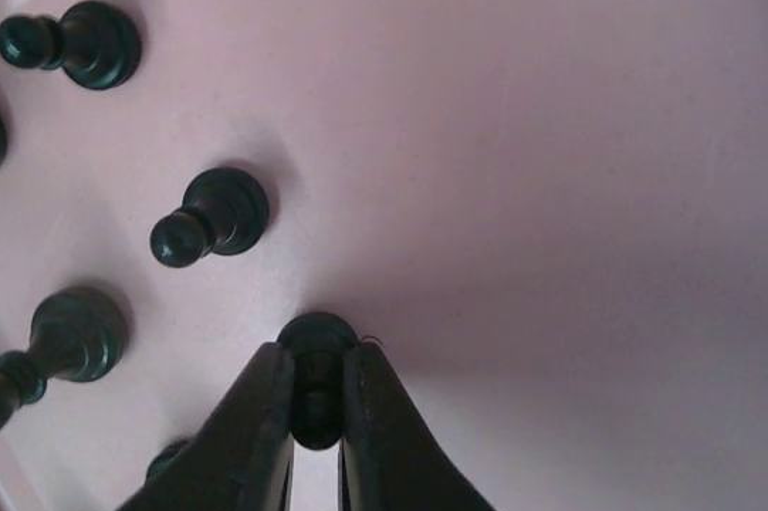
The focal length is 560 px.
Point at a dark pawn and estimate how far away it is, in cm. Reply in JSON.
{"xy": [94, 43], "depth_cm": 9.3}
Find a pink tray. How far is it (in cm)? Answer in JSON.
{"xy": [481, 53], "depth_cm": 8.6}
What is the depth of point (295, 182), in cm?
9.7
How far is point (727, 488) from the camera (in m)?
0.088
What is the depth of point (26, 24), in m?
0.081
